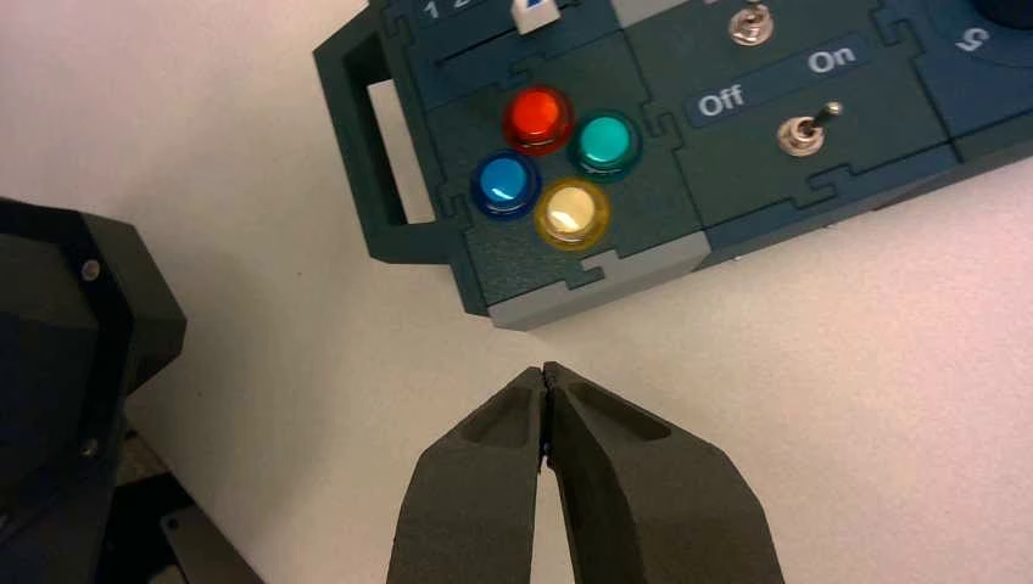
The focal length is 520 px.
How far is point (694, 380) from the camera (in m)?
0.29
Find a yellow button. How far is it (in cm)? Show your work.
Pixel: (571, 212)
Edges: (535, 214), (609, 214)
Size in the image = 609 − 535 = 74 px
Real size ≈ 3.2 cm
Distance = focal length × real size / size in the image = 520 × 3.2 / 74 = 22.5 cm
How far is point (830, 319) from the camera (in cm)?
27.7
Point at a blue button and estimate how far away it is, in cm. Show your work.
Pixel: (507, 183)
Edges: (473, 184), (540, 184)
Size in the image = 540 − 473 = 67 px
Real size ≈ 2.9 cm
Distance = focal length × real size / size in the image = 520 × 2.9 / 67 = 22.5 cm
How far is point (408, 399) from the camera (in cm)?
32.3
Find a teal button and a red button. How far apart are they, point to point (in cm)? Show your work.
Teal button: at (608, 133), depth ≈ 21.8 cm
Red button: at (540, 114), depth ≈ 22.5 cm
Difference across the image ≈ 3.0 cm
Depth difference = 22.5 − 21.8 = 0.7 cm
Distance = √(difference across the image² + depth difference²) = √(3.0² + 0.7²) = 3.1 cm
